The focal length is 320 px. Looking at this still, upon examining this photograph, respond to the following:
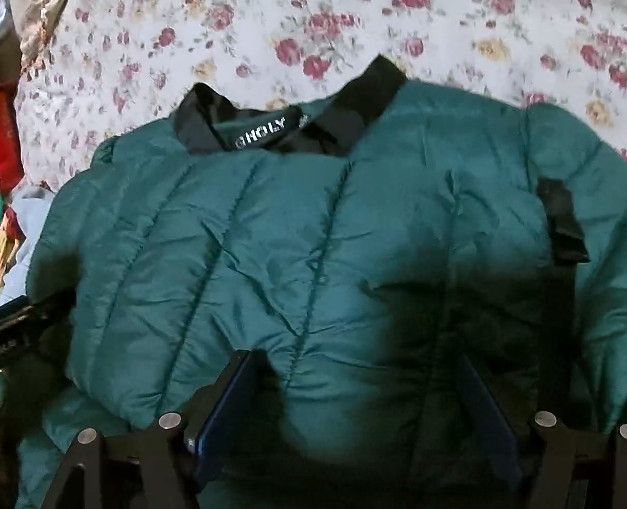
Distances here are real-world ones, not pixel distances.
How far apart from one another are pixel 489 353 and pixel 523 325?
1.9 centimetres

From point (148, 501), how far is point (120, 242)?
0.503 feet

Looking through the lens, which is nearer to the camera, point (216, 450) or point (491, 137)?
point (216, 450)

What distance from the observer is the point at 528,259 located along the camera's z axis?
11.0cm

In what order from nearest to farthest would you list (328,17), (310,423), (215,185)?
1. (310,423)
2. (215,185)
3. (328,17)

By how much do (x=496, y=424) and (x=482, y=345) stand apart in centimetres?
4.0

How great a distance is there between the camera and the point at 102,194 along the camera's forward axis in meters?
0.200

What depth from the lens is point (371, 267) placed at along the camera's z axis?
0.388 ft

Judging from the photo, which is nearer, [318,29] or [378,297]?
[378,297]

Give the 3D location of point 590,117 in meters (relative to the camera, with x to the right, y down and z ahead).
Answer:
(0.208, -0.113, 0.156)

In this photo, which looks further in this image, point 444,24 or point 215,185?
point 444,24

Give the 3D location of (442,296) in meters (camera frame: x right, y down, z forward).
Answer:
(0.048, 0.015, 0.110)

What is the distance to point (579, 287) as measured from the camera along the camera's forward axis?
0.311 ft

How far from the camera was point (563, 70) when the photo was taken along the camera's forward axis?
0.521 ft

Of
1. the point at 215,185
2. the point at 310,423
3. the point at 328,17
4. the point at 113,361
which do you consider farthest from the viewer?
the point at 328,17

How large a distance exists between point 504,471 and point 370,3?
303 millimetres

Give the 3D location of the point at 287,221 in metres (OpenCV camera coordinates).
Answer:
(-0.011, -0.014, 0.136)

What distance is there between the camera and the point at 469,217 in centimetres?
13.1

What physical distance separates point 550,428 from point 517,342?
48 mm

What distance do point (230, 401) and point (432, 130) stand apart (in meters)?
0.161

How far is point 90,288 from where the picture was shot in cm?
15.6

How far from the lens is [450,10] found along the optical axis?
184mm

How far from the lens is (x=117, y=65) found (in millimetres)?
306
